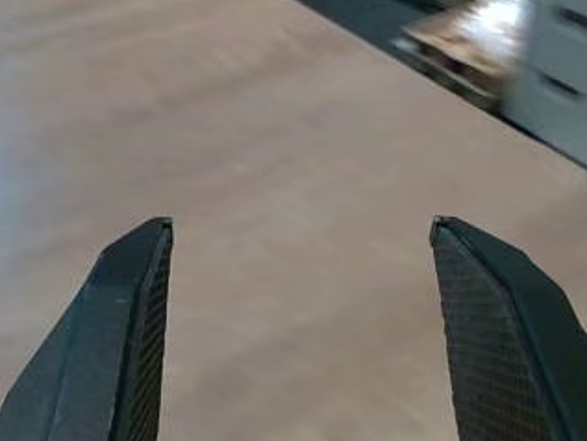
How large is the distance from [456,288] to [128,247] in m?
0.042

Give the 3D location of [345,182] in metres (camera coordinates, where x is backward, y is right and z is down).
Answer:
(-0.328, 0.022, -0.017)

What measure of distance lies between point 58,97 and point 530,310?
34.3 centimetres

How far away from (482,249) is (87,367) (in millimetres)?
50

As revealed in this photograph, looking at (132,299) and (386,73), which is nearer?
(132,299)

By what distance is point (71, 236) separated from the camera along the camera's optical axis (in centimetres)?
29.7

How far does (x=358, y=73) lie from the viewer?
0.407 m

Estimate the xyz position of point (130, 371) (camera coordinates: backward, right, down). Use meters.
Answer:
(-0.074, -0.016, 0.015)

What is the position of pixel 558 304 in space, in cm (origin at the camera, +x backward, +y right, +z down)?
(-8.6, 2.9, 0.9)

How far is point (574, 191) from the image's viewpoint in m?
0.327

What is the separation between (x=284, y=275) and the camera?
11.01 inches

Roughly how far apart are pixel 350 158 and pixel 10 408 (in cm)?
28.1

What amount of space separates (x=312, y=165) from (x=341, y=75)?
0.289 ft

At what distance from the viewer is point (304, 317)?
262mm

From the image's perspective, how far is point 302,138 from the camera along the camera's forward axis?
355 millimetres

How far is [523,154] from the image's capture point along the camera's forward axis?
1.138 feet

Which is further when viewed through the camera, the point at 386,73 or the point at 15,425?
the point at 386,73

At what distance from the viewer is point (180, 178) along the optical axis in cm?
32.8

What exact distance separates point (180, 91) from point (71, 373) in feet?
1.076

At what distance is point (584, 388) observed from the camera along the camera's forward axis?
0.253ft
